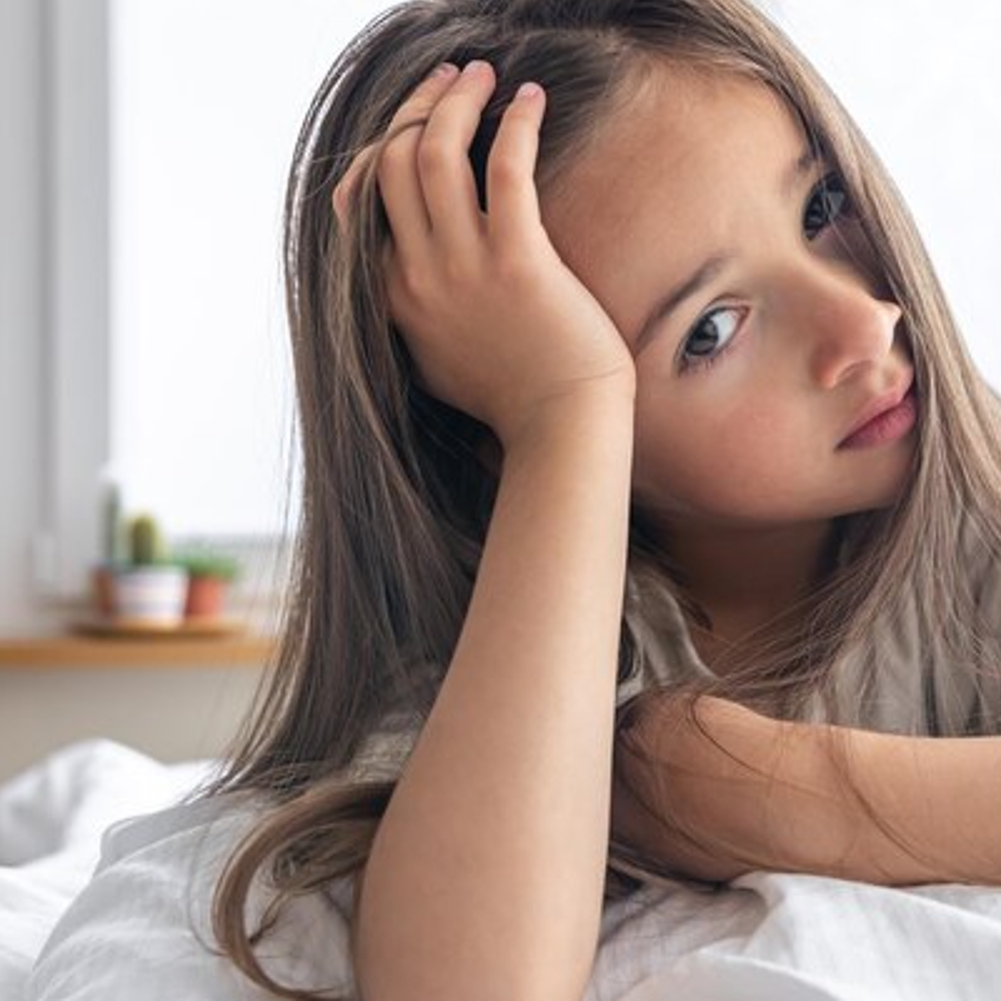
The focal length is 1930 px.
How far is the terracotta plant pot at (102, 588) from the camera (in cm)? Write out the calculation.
Endpoints: (102, 565), (104, 617)
Real size: about 6.5 cm
Apparent size = sqrt((104 - 102)^2 + (617 - 565)^2) = 52 px
Depth = focal length * real size / apparent size = 1930 * 6.5 / 52 = 241.2 cm
